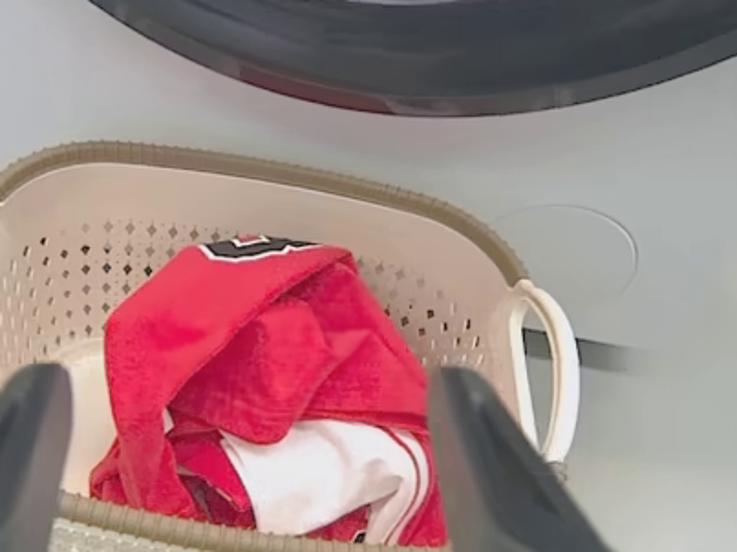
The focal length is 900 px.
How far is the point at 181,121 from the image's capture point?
1.549ft

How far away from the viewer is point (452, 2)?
0.38 meters

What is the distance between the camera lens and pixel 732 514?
63.4 centimetres

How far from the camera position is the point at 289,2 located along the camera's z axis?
0.39 m

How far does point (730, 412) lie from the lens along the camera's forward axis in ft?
2.32
